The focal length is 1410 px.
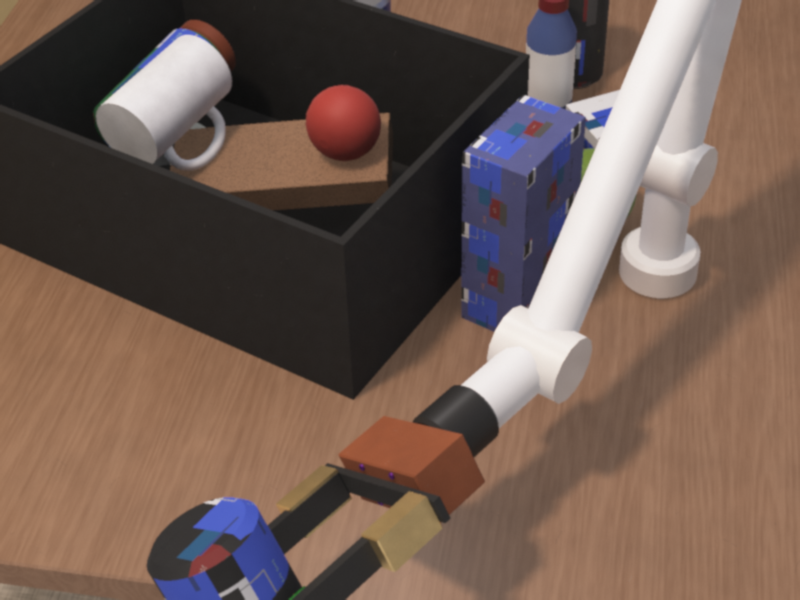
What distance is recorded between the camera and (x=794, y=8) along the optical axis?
5.295 ft

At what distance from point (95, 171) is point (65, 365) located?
171 mm

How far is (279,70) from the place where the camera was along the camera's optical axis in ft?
4.675

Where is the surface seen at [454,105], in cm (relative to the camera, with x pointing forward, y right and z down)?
(132.5, 5.1, -18.2)

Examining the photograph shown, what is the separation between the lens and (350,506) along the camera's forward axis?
1096 millimetres

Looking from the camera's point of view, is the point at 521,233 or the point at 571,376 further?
the point at 521,233

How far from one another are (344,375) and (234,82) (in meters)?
0.441

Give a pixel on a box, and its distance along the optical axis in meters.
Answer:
(516, 205), 1.126 meters

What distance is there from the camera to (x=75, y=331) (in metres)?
1.248

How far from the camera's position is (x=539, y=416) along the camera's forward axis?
1.161 meters

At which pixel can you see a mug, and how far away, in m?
(168, 104), 1.224 m

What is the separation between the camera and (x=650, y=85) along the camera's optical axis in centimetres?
102.7

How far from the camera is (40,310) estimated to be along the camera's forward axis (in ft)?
4.164

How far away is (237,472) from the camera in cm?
112.4

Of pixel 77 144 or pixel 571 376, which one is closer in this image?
pixel 571 376

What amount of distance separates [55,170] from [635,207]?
542mm

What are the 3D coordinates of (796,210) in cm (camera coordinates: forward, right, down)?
(134.8, 37.9, -8.5)

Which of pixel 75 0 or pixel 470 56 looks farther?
pixel 75 0

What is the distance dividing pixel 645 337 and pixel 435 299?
187 millimetres
